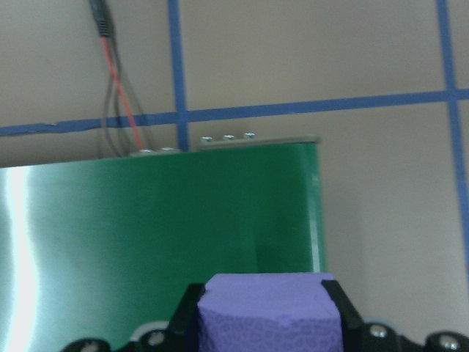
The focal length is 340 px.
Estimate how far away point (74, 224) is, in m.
0.22
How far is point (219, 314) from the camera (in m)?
0.12
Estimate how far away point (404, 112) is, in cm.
29.5
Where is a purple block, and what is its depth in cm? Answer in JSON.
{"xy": [251, 312], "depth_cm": 12.4}
